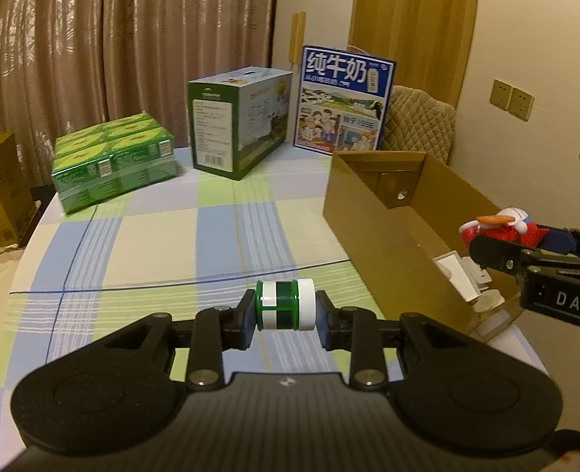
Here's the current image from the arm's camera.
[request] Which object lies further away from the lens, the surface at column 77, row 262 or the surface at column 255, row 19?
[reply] the surface at column 255, row 19
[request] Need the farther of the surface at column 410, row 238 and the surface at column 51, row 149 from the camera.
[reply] the surface at column 51, row 149
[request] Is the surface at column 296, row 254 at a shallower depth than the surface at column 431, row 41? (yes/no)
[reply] yes
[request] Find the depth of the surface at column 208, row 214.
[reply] roughly 490 mm
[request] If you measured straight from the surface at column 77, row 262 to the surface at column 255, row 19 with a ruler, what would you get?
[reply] roughly 1398 mm
